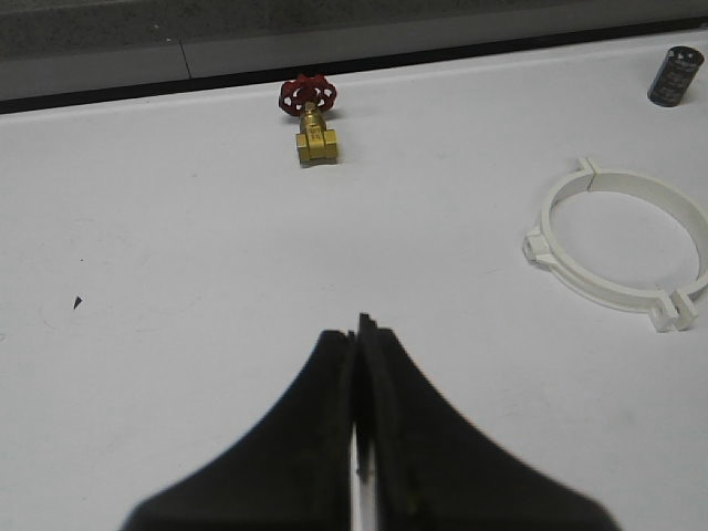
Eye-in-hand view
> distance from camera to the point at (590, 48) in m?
approx. 0.565 meters
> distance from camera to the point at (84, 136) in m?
approx. 0.491 meters
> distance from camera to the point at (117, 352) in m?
approx. 0.360 meters
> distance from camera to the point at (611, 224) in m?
approx. 0.424 meters
